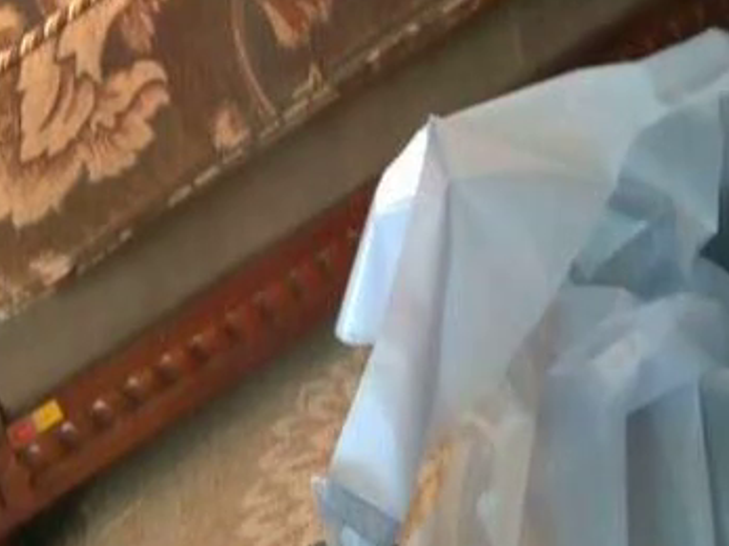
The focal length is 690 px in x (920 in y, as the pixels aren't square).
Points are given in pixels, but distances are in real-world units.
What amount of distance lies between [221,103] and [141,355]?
9.26 inches

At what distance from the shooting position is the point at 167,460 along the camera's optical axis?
2.842ft

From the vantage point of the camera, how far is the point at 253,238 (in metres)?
0.770

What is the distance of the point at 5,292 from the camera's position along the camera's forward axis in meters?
0.618

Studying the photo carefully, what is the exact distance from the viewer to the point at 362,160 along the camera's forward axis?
0.800 metres

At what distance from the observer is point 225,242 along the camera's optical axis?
2.488 ft

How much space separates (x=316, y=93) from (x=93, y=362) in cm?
32.4

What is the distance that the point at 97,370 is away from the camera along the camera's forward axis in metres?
0.723

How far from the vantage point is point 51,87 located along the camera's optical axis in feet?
1.963

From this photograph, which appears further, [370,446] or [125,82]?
[125,82]

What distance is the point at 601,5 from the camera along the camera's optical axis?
880mm

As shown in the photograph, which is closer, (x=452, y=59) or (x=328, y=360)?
(x=452, y=59)

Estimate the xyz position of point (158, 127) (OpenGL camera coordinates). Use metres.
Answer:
(-0.191, 0.101, -0.627)

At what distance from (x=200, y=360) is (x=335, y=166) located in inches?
8.82

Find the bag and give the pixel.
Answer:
(688, 408)

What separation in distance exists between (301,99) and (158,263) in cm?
20.8

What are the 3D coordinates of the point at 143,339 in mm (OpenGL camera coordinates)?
(-244, -55, -738)

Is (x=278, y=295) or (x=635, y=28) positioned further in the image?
(x=635, y=28)
